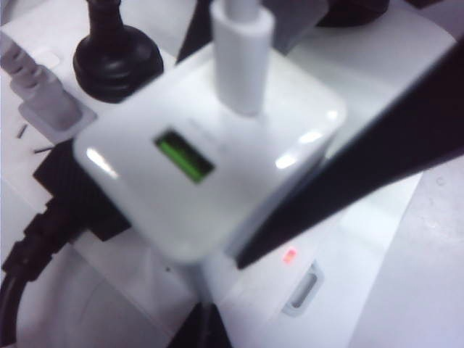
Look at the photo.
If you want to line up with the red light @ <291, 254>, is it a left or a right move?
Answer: Right.
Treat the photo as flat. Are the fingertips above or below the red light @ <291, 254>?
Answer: Below.
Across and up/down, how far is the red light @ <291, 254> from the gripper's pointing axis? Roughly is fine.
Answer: 3 cm to the right, 2 cm down.
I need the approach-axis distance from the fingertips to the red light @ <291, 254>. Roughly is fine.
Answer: 4 cm.
